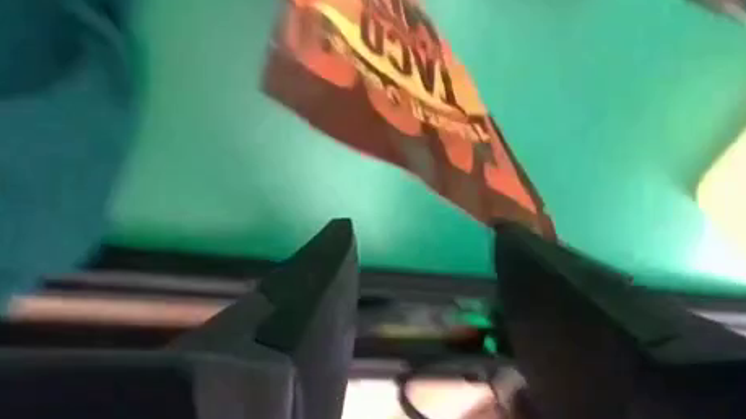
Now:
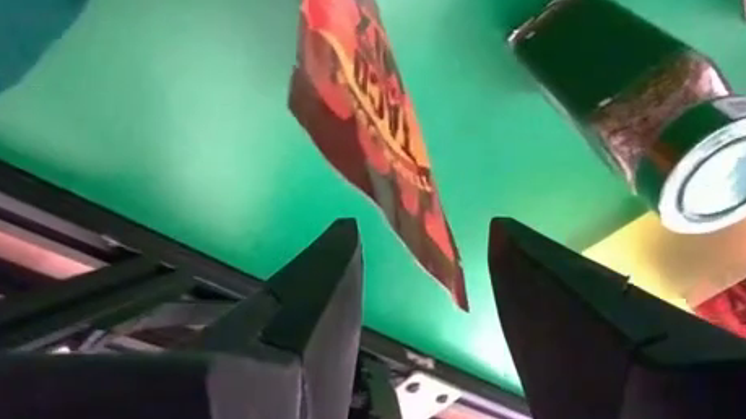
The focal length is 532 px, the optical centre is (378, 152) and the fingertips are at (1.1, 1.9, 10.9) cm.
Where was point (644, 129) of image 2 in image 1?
out of view
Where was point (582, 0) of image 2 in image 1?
out of view
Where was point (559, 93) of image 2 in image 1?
out of view
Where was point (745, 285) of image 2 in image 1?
out of view
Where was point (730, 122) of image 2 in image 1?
out of view
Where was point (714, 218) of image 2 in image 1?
out of view
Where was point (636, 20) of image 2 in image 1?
out of view
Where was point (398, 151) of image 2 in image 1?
[438, 106]
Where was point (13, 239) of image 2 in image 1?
[195, 307]
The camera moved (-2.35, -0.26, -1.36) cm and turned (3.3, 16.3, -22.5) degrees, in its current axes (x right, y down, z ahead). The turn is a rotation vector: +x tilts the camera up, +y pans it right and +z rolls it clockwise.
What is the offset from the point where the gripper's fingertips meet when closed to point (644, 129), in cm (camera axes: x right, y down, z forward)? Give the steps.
Same point in image 1: out of view, so can't triangulate
Estimated depth ≈ 16.3 cm
Right of the camera = (x - centre x) × depth / focal length = (644 - 378) × 16.3 / 532 = 8.2 cm
Down from the camera = (y - centre y) × depth / focal length = (129 - 152) × 16.3 / 532 = -0.7 cm
Offset = (right, down, depth) - fingertips = (8.2, -0.7, 16.3) - (1.1, 1.9, 10.9) = (7.1, -2.6, 5.4) cm
Between the fingers? no
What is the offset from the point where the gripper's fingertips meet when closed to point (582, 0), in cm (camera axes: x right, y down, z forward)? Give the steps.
Same point in image 1: out of view, so can't triangulate
Estimated depth ≈ 22.0 cm
Right of the camera = (x - centre x) × depth / focal length = (582 - 378) × 22.0 / 532 = 8.4 cm
Down from the camera = (y - centre y) × depth / focal length = (0 - 152) × 22.0 / 532 = -6.3 cm
Offset = (right, down, depth) - fingertips = (8.4, -6.3, 22.0) - (1.1, 1.9, 10.9) = (7.3, -8.2, 11.1) cm
Between the fingers? no
